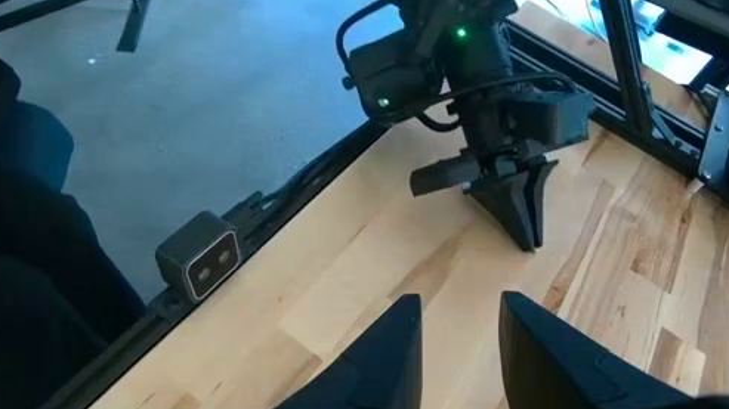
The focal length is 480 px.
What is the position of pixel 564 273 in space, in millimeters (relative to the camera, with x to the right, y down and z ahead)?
(182, 63, 417)

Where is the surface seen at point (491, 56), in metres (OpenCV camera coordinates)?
(0.105, -0.121, 0.389)

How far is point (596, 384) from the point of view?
59 mm

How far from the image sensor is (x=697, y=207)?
1.639 feet

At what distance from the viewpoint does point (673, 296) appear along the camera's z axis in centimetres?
42.1

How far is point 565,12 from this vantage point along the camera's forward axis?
694 millimetres

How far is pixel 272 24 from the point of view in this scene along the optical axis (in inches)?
78.72

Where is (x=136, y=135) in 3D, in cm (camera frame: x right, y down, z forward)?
(-69.0, -21.0, 154.8)

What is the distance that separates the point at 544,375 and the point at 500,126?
34.9 centimetres

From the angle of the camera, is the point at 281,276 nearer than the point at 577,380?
No

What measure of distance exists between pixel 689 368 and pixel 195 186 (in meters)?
1.343

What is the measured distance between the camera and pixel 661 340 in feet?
1.279

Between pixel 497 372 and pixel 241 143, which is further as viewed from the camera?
pixel 241 143

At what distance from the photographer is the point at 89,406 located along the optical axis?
0.985 ft

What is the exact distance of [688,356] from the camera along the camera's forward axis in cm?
38.4

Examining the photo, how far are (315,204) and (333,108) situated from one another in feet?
4.551

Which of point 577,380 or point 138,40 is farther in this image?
point 138,40

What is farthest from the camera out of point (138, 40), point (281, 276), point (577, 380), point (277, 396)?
point (138, 40)

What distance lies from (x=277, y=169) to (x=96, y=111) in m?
0.580

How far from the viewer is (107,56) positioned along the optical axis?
68.30 inches

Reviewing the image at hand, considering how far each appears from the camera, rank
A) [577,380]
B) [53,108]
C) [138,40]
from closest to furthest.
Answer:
[577,380]
[53,108]
[138,40]

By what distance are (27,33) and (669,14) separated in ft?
6.249

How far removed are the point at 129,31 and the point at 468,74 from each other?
177.9cm
